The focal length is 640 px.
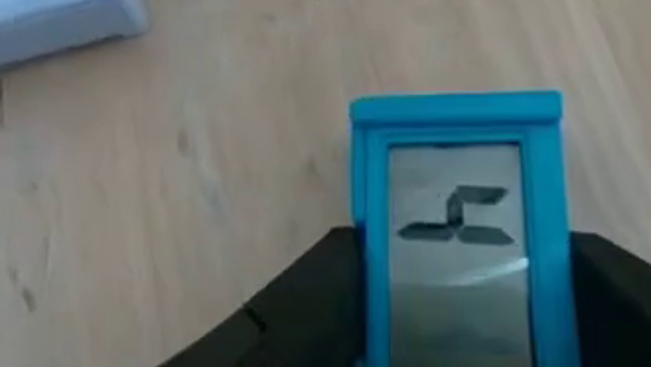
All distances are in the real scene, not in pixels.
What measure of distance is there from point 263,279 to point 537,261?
0.043 metres

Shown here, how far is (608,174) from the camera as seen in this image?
0.330ft

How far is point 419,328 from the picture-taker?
0.085 m

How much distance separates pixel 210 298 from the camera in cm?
10.3

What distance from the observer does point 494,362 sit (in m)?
0.083

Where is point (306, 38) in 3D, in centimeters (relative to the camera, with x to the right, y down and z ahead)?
(-0.3, -2.5, 11.0)

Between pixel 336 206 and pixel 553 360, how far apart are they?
1.61 inches

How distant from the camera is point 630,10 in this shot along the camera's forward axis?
10.7cm

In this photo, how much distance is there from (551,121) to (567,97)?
0.021 m

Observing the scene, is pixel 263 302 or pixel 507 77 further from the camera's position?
pixel 507 77

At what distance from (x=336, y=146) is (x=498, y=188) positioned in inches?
1.18

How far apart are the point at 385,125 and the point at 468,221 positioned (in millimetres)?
18

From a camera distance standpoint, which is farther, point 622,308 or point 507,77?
point 507,77

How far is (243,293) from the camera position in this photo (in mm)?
103

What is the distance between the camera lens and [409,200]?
0.089 metres

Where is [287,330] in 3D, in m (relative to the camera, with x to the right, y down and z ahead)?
(-0.004, 0.016, 0.071)

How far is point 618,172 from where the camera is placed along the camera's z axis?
10.0cm

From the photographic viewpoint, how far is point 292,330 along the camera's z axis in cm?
7.1

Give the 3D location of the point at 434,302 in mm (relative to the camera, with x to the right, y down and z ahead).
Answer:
(15, 16, 86)

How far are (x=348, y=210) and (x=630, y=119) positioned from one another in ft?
0.163
